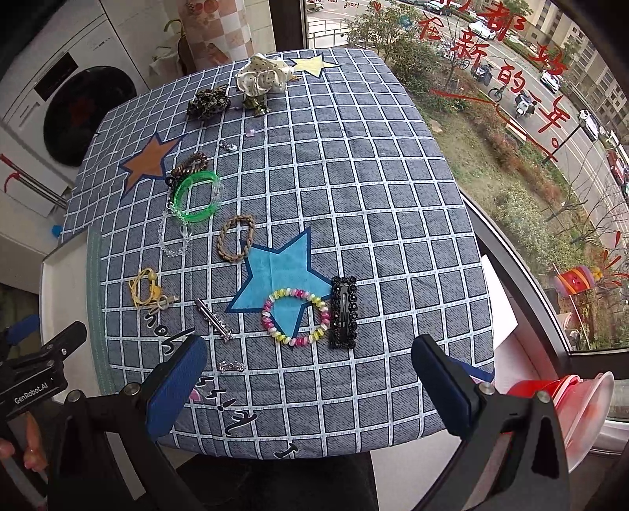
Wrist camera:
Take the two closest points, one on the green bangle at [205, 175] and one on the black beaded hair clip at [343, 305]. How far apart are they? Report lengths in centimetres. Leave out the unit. 17.6
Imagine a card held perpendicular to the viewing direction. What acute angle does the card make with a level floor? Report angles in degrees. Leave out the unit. 17
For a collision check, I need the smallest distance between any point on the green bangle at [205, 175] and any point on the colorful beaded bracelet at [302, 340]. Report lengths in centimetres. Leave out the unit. 13.7
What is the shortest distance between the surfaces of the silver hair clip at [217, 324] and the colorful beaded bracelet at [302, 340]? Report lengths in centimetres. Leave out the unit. 3.9
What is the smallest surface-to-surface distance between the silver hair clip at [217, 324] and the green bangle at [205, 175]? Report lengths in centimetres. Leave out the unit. 10.5
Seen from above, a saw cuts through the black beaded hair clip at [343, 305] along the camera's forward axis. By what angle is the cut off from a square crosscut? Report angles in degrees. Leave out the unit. 88
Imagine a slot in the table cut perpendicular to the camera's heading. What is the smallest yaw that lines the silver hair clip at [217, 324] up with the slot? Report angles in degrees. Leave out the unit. 45
